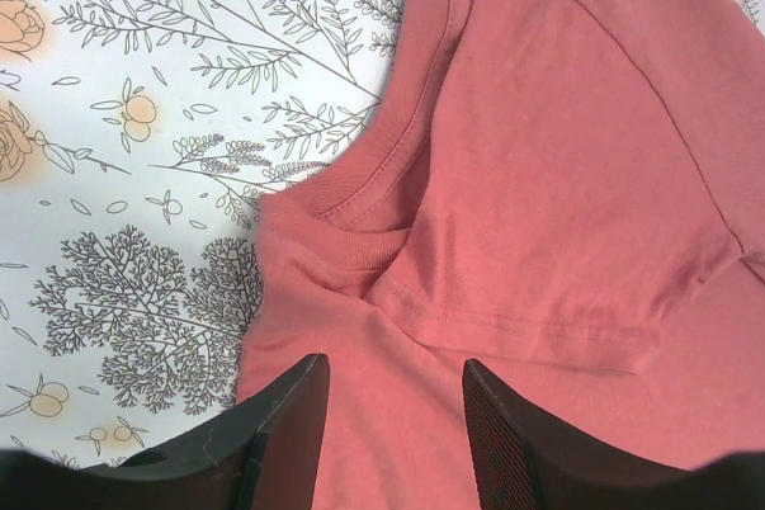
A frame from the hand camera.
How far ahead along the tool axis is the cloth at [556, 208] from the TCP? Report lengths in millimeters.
roughly 116 millimeters

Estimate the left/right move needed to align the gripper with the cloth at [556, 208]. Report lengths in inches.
3.2 inches right

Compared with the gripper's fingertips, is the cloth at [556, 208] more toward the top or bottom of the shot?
top

